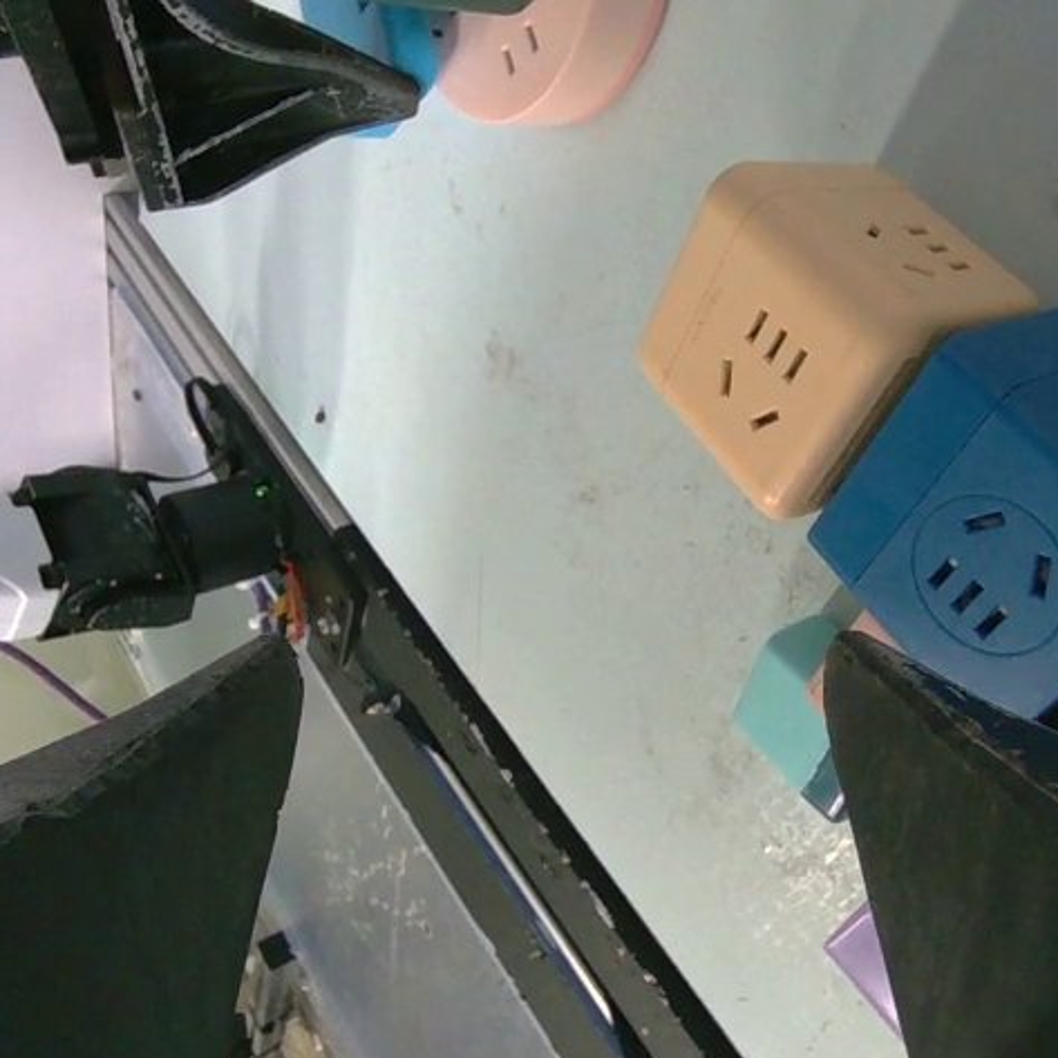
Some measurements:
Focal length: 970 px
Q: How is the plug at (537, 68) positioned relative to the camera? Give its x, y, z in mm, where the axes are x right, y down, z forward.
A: (-7, -137, 280)
